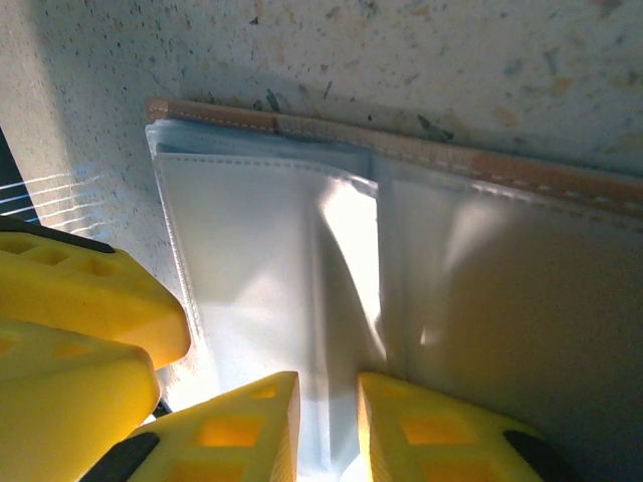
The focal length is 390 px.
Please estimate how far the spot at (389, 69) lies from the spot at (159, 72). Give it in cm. 9
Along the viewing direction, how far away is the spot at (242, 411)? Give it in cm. 7
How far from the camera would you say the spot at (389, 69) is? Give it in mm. 63
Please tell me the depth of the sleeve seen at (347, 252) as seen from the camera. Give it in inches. 3
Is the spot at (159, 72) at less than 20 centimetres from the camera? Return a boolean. True
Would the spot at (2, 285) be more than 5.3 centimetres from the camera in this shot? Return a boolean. True
